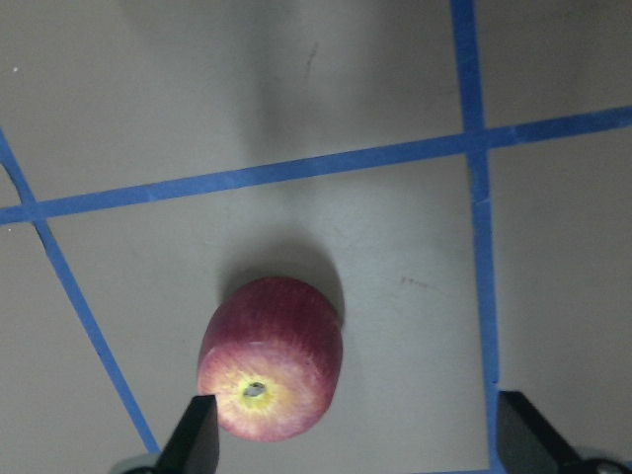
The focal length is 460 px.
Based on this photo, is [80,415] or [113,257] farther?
[80,415]

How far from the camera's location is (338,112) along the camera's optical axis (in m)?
0.210

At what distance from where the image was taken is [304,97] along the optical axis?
208 millimetres

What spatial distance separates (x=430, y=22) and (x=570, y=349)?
19.2 centimetres

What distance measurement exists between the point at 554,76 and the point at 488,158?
4.3 cm

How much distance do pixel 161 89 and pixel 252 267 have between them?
0.100m

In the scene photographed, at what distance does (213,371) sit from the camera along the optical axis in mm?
213

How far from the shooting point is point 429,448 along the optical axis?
301mm

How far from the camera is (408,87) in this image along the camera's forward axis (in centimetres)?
20.4

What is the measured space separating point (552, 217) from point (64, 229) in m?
0.253

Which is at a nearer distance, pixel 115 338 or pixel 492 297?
pixel 492 297

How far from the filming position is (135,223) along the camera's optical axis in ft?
0.797

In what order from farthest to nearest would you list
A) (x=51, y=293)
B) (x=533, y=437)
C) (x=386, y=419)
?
(x=386, y=419) → (x=51, y=293) → (x=533, y=437)

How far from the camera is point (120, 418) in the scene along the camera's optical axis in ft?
1.012

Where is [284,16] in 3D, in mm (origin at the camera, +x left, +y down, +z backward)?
(14, -95, -195)

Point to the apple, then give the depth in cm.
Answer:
(272, 360), 20.7 cm

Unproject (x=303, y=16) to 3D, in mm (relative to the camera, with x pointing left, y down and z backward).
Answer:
(6, -94, -194)

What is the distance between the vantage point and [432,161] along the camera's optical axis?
0.712 ft
